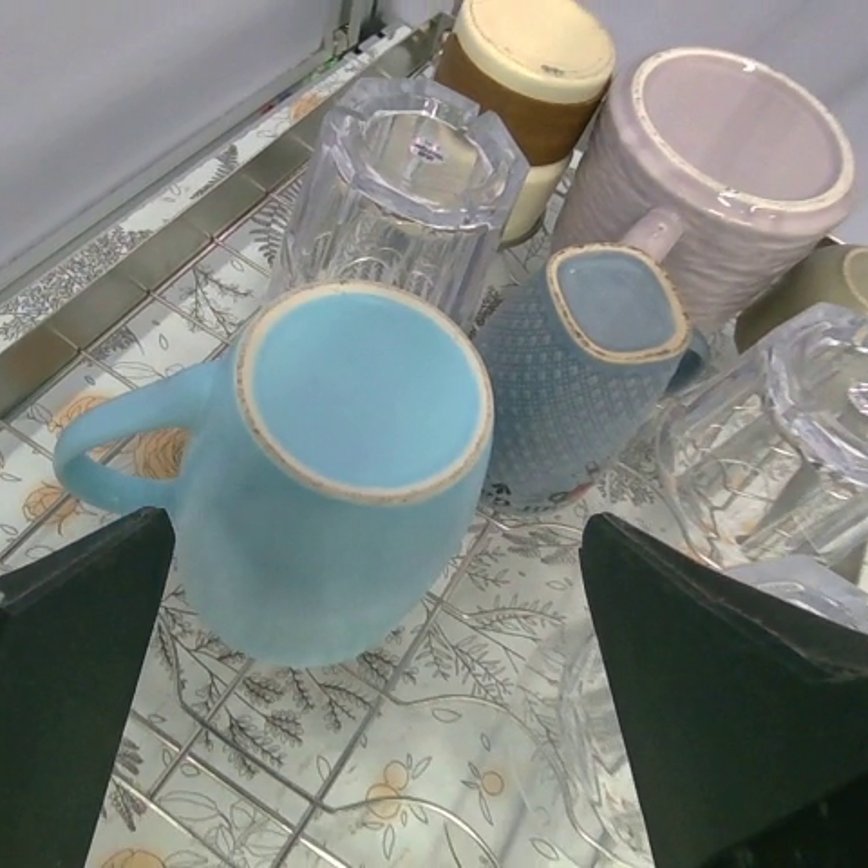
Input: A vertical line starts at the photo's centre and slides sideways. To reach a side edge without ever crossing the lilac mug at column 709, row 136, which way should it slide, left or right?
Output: left
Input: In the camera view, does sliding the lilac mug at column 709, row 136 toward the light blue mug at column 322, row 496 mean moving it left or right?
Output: left
